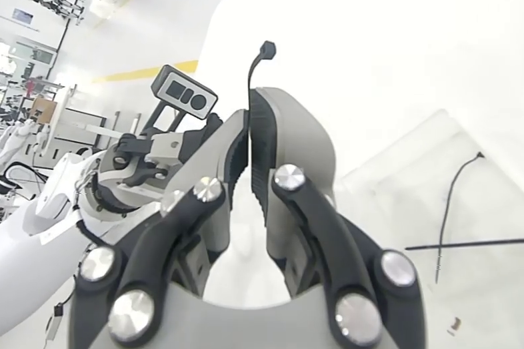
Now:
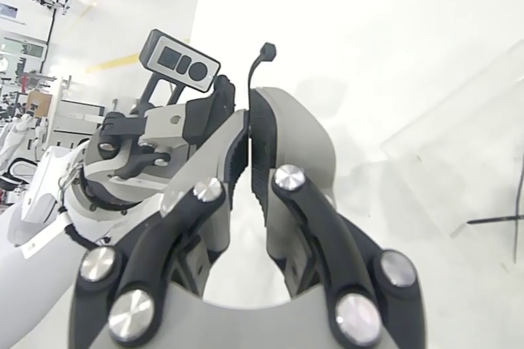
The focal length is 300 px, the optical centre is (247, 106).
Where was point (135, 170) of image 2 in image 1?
[139, 181]
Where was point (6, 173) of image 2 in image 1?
[2, 176]
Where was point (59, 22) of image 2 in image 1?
[71, 32]
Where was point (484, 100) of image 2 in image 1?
[424, 149]
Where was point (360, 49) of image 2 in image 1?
[337, 95]
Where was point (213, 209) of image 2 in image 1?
on the gripper
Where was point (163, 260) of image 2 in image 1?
on the gripper
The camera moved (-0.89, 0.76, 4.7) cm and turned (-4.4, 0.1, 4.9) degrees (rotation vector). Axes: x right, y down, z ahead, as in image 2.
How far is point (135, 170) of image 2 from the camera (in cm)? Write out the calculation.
Same point in image 1: (139, 181)
Lens distortion: small
Without the rotation = (139, 181) rotated by (4.4, -0.1, -4.9) degrees = (146, 166)
Parallax in x = 146 − 135 = 11 px
Pixels from centre = 146 − 247 = -101 px
Depth = (focal length × move right − pixels from centre × move ahead) ÷ parallax = (300 × (-0.89) − (-101) × 4.7) ÷ 11 = (-267 − (-474.7)) ÷ 11 = 207.7 ÷ 11 = 18.9 cm
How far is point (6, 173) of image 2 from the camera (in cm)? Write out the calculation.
Same point in image 1: (2, 176)
Lens distortion: small
Without the rotation = (2, 176) rotated by (4.4, -0.1, -4.9) degrees = (11, 172)
Parallax in x = 11 − 6 = 5 px, too small to triangulate
Estimated depth ≈ 226.4 cm
